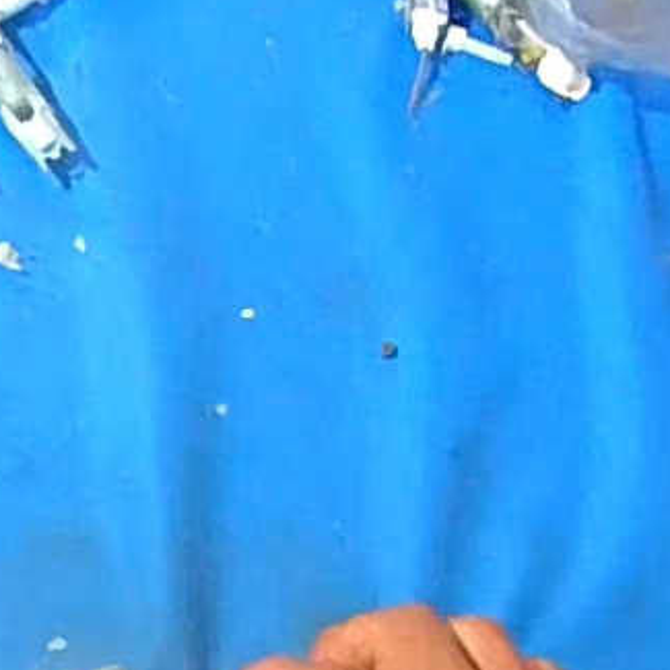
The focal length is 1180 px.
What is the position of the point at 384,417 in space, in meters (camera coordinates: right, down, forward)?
(0.017, 0.029, 0.418)

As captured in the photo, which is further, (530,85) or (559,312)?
(530,85)

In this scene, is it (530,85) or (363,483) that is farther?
(530,85)

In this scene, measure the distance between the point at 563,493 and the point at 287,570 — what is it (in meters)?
0.099

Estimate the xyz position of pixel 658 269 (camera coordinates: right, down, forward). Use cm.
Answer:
(12.3, -2.5, 45.7)

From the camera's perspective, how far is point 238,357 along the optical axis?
1.395 feet

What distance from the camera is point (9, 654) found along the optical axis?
35.8cm

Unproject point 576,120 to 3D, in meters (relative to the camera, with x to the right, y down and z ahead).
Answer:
(0.099, -0.088, 0.496)

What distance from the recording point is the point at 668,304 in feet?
1.472

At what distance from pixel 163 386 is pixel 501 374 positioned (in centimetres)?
12.2

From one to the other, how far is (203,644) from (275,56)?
26.7cm

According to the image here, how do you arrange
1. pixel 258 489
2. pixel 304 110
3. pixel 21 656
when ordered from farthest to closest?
1. pixel 304 110
2. pixel 258 489
3. pixel 21 656

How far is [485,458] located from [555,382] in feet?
0.136

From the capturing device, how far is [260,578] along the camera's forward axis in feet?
1.240

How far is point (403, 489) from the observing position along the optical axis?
0.402 meters

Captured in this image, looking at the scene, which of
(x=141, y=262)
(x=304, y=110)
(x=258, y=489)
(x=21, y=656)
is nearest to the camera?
(x=21, y=656)

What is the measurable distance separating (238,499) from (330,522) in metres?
0.032

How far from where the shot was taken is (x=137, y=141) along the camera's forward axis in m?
0.482

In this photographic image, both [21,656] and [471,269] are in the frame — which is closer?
[21,656]

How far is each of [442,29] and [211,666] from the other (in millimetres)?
292

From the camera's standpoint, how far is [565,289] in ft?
1.487

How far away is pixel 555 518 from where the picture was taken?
15.65 inches

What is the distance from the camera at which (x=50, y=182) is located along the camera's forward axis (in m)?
0.464
